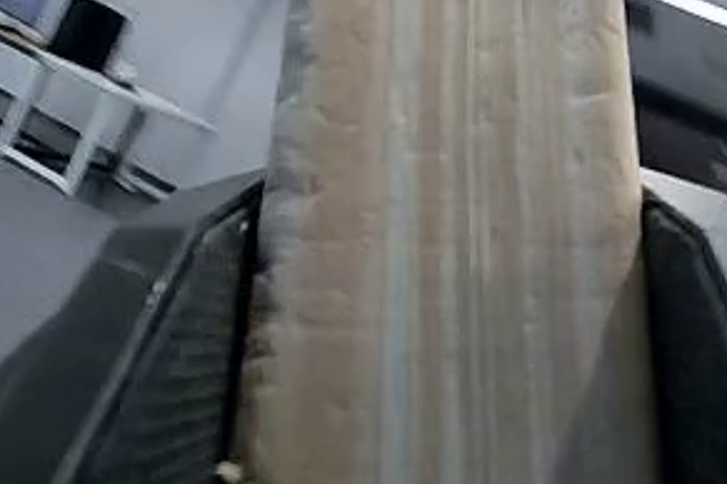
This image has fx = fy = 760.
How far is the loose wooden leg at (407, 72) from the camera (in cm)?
8.5
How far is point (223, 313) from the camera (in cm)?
7.2
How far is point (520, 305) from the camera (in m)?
0.076
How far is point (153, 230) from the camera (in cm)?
7.0
